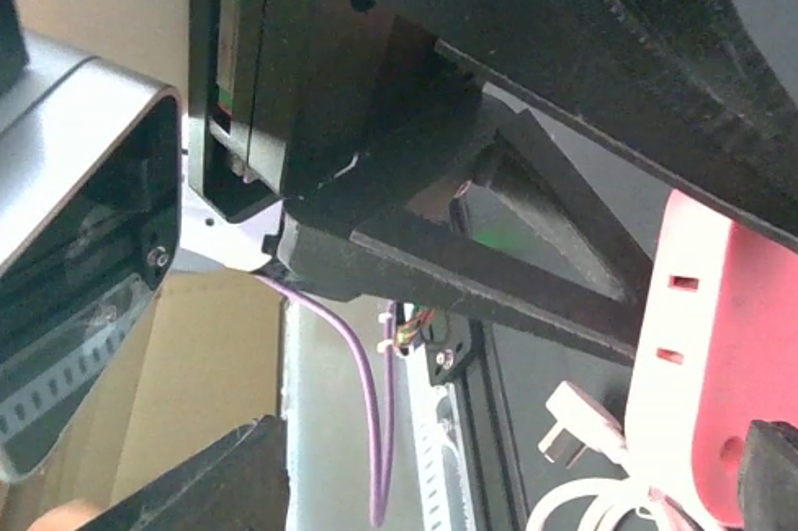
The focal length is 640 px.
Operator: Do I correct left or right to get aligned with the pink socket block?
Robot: right
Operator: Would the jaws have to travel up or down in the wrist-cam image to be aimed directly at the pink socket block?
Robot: up
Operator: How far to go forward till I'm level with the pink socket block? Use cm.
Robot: 1.9cm
